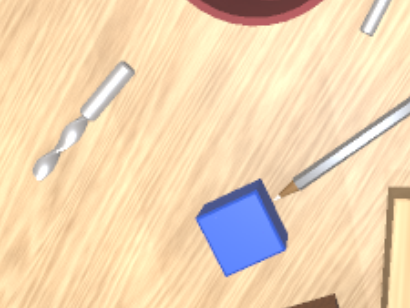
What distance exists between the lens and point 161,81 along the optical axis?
389mm

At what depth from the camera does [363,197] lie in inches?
15.07

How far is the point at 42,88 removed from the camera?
0.398m

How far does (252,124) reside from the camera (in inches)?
15.17

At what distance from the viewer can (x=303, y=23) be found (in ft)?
1.226

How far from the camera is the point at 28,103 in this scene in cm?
40.1

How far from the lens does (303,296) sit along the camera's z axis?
39.6 cm

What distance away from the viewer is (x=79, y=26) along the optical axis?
390 millimetres
